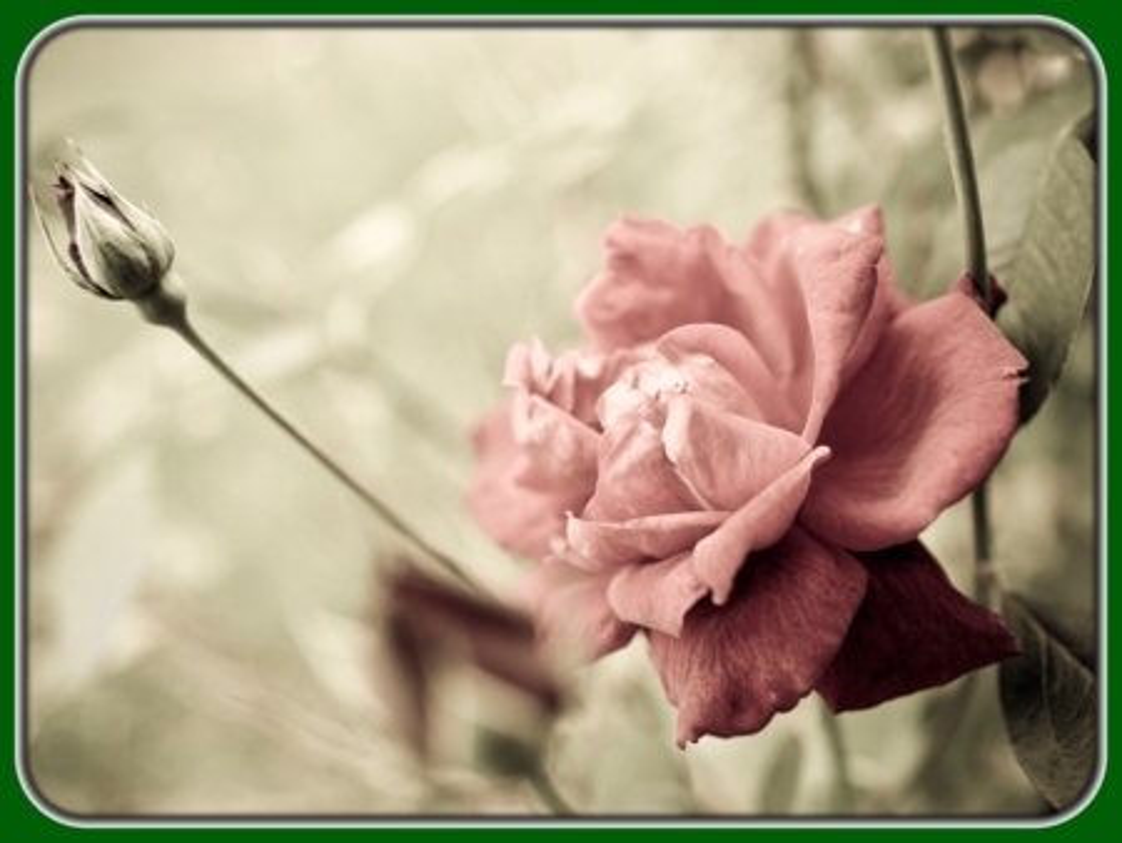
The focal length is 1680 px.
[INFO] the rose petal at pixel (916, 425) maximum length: 0.04 m
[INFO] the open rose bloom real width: 0.08 m
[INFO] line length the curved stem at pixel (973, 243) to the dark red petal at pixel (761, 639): 0.08 m
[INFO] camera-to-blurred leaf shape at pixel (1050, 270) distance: 0.30 m
